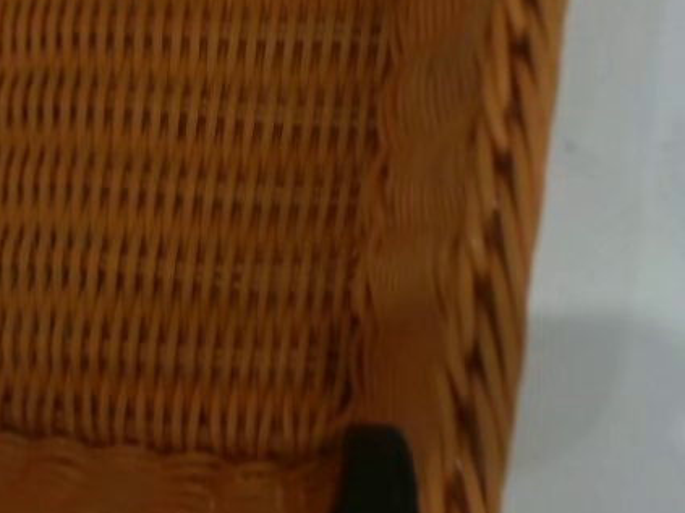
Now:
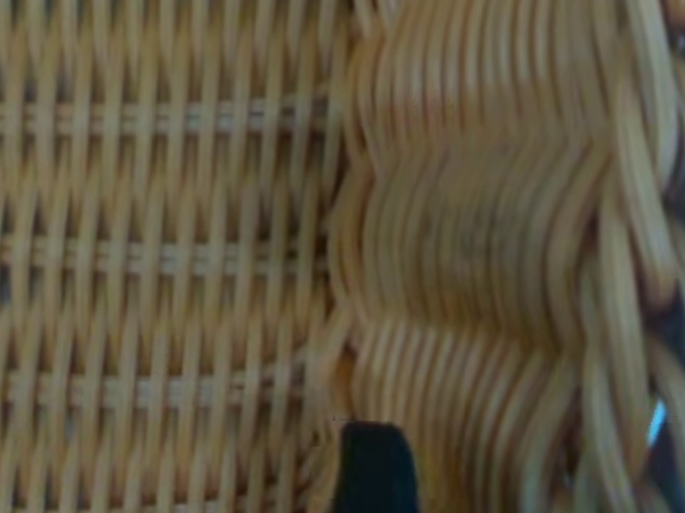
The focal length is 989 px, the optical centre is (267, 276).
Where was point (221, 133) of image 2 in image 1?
[316, 38]
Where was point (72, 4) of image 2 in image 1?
out of view
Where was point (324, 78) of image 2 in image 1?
[378, 10]
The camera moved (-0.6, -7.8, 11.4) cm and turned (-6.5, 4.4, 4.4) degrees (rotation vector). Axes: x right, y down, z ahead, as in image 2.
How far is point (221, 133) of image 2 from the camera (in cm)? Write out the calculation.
Same point in image 1: (316, 38)
Lens distortion: small
Corrected for the turn = (316, 38) rotated by (6.5, -4.4, -4.4) degrees = (217, -85)
Disparity in y = -85 - 133 = -218 px
Pixels from centre = -85 - 276 = -361 px
Depth = (focal length × move down - pixels from centre × move ahead) / disparity = (989 × (-7.8) - (-361) × 11.4) / (-218) = (-7714.2 - (-4115.4)) / (-218) = -3598.8 / (-218) = 16.5 cm
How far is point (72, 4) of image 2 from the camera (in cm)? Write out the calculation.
Same point in image 1: out of view, so can't triangulate
Depth ≈ 16.7 cm
